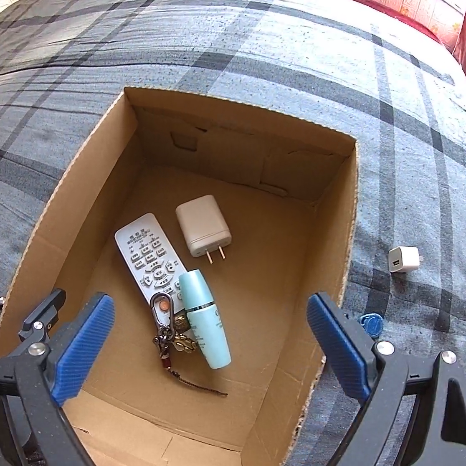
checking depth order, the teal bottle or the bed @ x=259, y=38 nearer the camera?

The teal bottle is closest.

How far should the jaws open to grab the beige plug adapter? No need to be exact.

About 4 cm across.

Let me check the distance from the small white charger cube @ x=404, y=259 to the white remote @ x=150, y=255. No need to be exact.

About 27 cm, straight-line.

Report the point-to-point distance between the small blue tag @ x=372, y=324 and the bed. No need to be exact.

They're about 51 cm apart.

